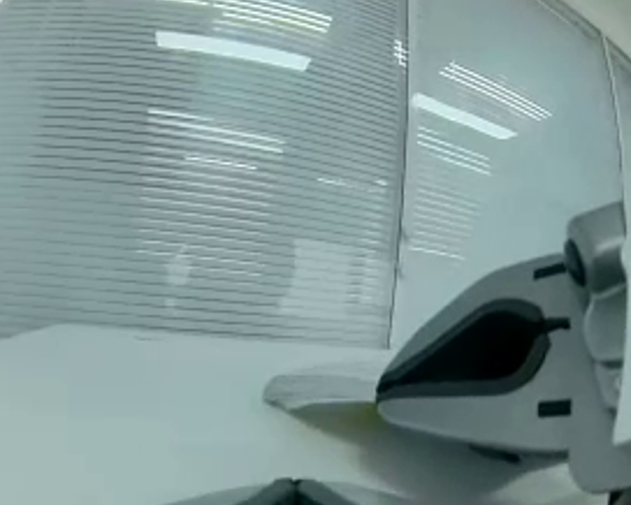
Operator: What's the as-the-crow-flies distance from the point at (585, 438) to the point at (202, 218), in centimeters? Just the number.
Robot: 71
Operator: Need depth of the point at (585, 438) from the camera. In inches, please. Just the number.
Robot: 4
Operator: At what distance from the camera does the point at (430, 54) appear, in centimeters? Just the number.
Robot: 94
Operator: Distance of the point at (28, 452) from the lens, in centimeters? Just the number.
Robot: 13
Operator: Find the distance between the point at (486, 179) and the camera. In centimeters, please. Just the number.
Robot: 97
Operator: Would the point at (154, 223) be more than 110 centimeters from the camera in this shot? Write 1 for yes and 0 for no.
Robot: 0
